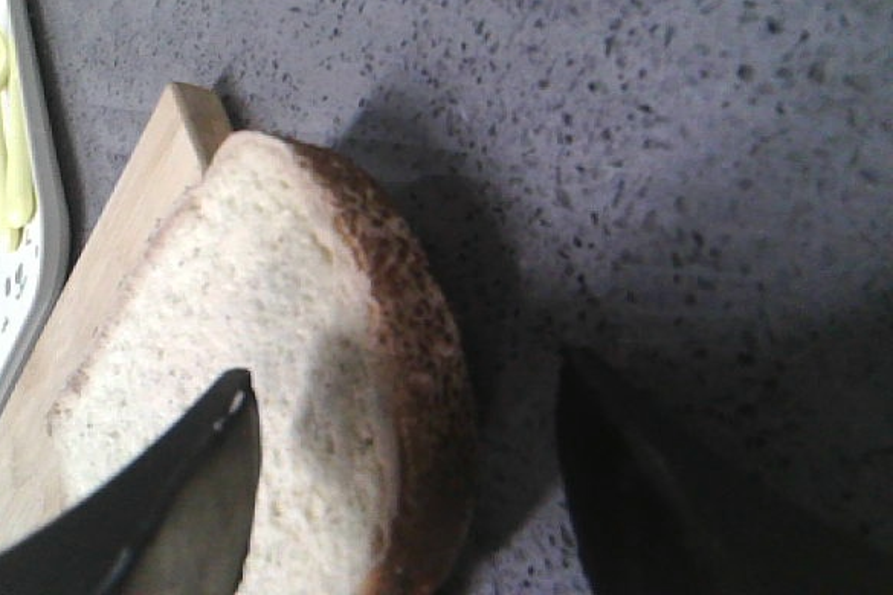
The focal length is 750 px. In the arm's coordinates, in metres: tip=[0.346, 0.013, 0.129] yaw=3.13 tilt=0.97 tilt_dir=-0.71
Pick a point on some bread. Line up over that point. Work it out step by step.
Bread: at (284, 273)
Going straight down, the gripper lands at: (419, 417)
Error right in the image ≈ -0.031 m
Error up in the image ≈ 0.026 m
Image right, in the arm's axes = (cos(yaw), sin(yaw)) = (cos(3.13), sin(3.13)) = (-1.000, 0.012)
Image up, in the arm's axes = (-sin(yaw), cos(yaw)) = (-0.012, -1.000)
Move = error right * image right + error up * image up = -0.031 * (-1.000, 0.012) + 0.026 * (-0.012, -1.000) = (0.031, -0.026) m
Goal = tip + move = (0.346, 0.013) + (0.031, -0.026) = (0.377, -0.013) m
Length of the move = sqrt(0.031^2 + (-0.026)^2) = 0.040 m
Lined up to begin with (within 0.02 m)? 0.040 >= 0.02, so no
